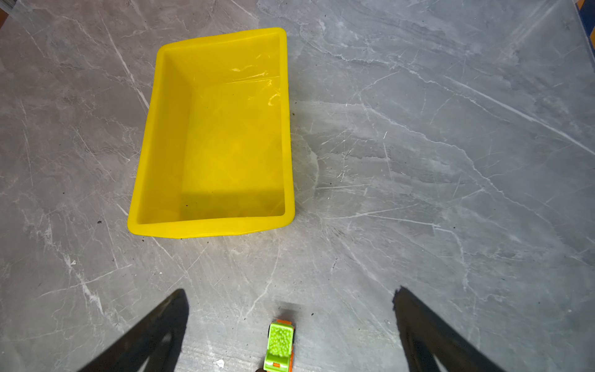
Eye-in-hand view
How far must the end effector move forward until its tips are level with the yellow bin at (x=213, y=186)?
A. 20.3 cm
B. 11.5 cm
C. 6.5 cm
A.
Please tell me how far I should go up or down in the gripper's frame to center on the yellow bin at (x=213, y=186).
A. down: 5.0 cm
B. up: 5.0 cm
A.
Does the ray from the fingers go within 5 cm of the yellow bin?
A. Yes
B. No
B.
